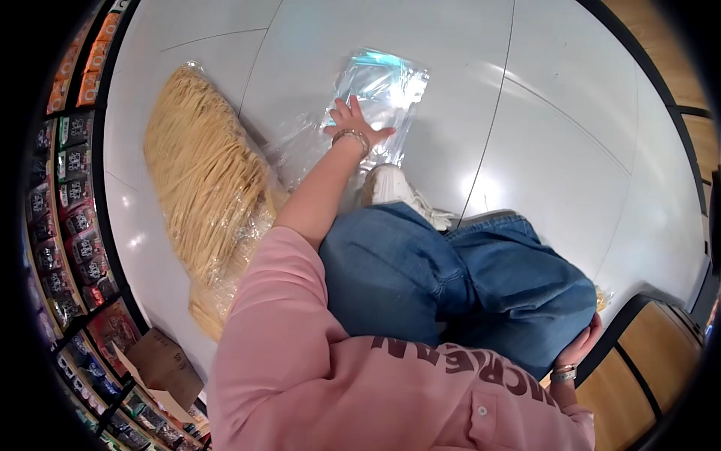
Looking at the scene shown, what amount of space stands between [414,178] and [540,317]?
37.5 centimetres

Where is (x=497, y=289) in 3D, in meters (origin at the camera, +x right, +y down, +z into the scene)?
(0.226, 0.122, 0.375)

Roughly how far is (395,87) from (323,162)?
245mm

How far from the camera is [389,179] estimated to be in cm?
40.7

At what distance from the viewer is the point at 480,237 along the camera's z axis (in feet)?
1.479

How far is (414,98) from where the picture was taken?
1.424 feet

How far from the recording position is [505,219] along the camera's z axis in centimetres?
45.8

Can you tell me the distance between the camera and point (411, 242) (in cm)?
30.6

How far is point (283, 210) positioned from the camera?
27.8 cm

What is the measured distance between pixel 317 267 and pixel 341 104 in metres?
0.350

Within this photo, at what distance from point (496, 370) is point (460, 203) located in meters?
0.366

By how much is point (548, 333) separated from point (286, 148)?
0.628 meters

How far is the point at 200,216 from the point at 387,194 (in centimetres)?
38.9

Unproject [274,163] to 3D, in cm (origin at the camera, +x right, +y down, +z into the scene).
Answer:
(-21.8, -13.1, 45.5)

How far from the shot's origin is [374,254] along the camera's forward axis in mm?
287

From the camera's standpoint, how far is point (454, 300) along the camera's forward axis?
394 mm

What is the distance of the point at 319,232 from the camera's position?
0.286m

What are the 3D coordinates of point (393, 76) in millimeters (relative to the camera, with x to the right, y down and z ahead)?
(39, -310, 417)
